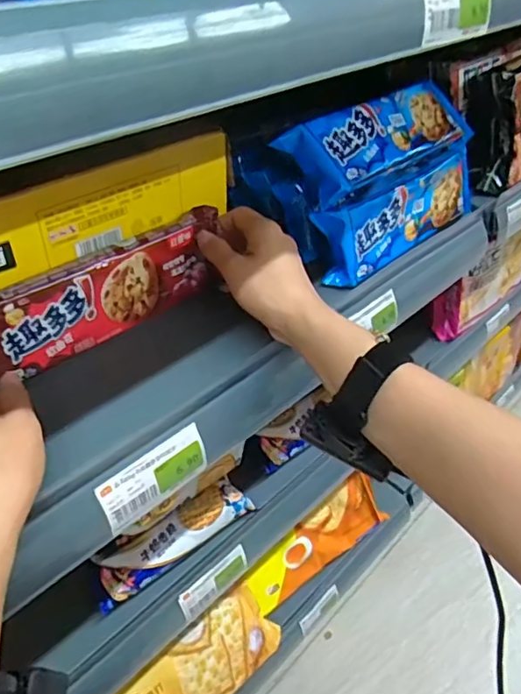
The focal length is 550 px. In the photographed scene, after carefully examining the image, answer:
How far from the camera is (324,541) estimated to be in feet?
2.608

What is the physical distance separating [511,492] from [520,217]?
0.449 meters

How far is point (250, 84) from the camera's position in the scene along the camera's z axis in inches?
10.16

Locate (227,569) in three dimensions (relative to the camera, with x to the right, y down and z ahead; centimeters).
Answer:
(-3.3, 22.6, 56.1)

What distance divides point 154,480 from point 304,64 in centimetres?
26.3

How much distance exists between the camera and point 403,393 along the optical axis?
0.340 meters

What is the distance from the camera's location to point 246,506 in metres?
0.569

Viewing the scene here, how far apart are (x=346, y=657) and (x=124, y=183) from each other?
805 mm

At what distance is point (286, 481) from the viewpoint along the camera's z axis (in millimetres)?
605

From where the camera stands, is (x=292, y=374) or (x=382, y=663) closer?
(x=292, y=374)

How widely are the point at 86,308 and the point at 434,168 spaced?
351mm

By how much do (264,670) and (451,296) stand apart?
1.828 ft

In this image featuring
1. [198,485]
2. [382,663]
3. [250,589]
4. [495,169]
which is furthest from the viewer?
[382,663]

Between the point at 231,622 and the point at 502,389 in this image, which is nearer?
the point at 231,622

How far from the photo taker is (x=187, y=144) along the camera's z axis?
1.410ft

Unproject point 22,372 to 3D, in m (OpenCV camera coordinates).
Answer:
(-0.165, 0.018, 0.382)

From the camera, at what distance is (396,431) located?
1.127 ft

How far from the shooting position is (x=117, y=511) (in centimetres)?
35.3

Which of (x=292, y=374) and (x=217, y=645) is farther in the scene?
(x=217, y=645)

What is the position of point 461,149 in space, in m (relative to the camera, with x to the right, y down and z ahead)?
(0.207, -0.204, 0.572)

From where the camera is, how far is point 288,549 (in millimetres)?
756

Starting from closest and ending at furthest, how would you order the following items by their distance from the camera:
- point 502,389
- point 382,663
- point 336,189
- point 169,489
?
point 169,489
point 336,189
point 382,663
point 502,389

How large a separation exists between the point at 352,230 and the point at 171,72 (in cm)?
27.1
